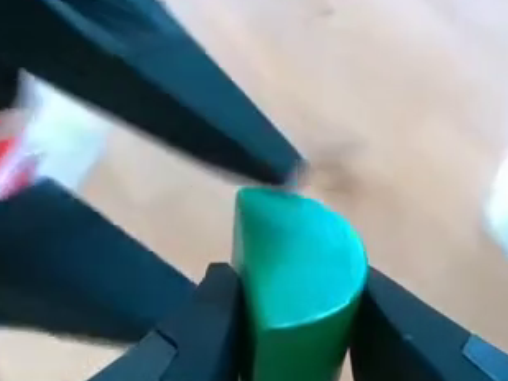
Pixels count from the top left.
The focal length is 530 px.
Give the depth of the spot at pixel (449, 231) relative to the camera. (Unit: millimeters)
316
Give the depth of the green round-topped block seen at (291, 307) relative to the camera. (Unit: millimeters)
84
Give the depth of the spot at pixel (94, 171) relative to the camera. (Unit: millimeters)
368
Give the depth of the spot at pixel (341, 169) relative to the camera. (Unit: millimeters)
338
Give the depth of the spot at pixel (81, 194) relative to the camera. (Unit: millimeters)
366
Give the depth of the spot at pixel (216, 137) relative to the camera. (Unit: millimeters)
91
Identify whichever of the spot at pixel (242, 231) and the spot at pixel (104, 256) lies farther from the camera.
spot at pixel (104, 256)
